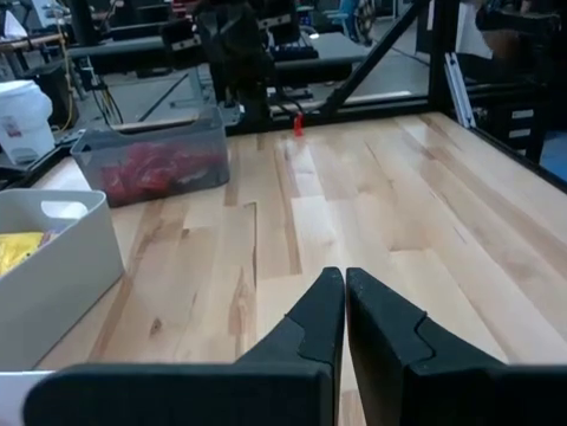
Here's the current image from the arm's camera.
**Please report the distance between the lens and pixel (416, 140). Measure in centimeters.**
roughly 61.7 centimeters

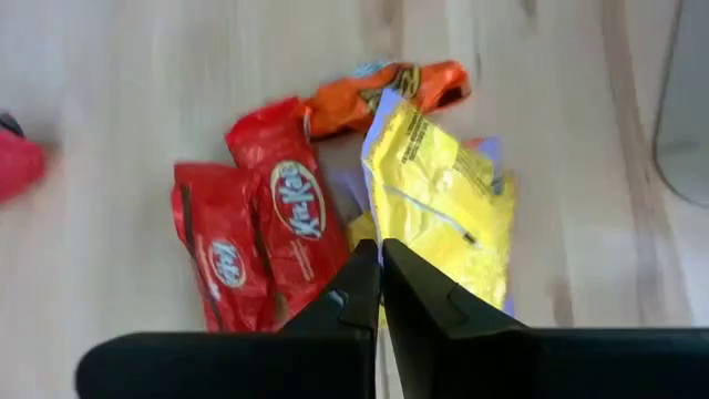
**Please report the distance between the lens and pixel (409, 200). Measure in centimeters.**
roughly 12.3 centimeters

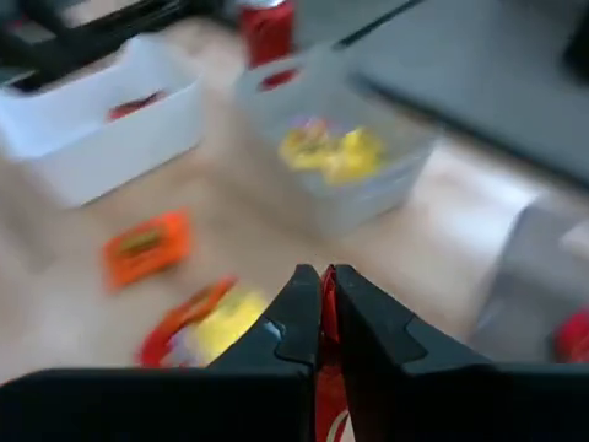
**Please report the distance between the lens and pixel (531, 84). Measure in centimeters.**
roughly 207.6 centimeters

